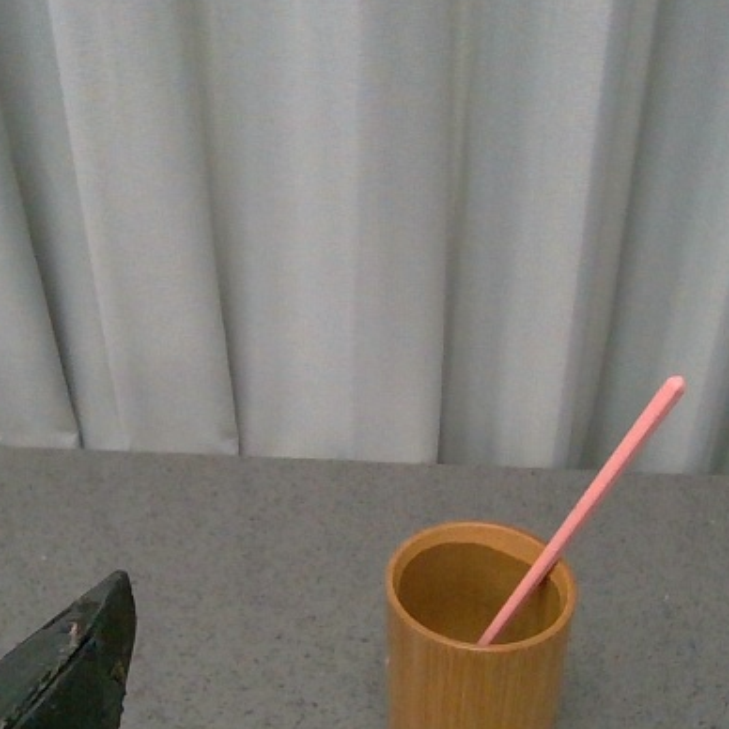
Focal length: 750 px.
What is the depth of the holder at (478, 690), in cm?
32.5
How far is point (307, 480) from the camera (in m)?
0.615
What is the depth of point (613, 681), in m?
0.440
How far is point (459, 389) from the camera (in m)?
0.647
